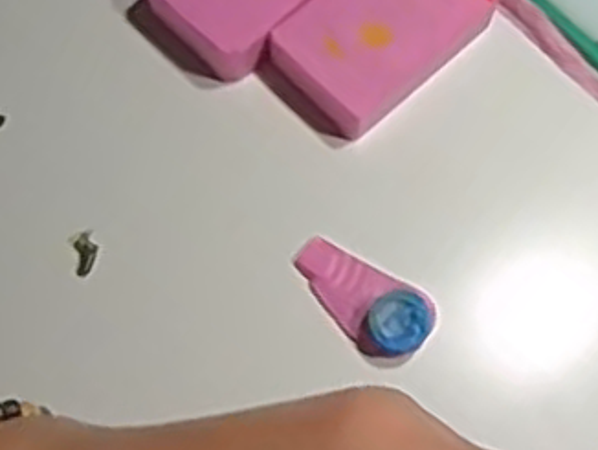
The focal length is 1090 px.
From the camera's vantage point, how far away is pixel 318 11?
373mm

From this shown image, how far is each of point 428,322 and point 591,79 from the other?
111 mm

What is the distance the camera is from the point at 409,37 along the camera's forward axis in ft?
1.21

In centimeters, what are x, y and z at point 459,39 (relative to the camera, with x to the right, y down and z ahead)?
(5.5, -6.4, 37.8)

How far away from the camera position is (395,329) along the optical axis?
13.58 inches

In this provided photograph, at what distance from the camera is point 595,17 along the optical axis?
0.39 meters

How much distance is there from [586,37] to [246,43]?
0.12 m

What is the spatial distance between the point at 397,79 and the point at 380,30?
0.02m

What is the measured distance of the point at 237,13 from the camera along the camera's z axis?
372 mm

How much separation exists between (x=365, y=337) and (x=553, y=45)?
127mm

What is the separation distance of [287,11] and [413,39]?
44mm

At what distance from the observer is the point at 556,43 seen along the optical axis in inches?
15.31

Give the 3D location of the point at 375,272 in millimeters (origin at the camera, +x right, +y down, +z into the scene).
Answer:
(25, 16, 357)

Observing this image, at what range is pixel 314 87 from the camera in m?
0.37

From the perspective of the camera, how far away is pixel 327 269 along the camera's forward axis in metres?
0.36

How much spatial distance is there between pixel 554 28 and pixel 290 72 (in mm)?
95

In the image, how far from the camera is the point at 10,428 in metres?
0.26

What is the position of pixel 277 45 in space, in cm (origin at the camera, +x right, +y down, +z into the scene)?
(-0.7, -6.2, 37.4)
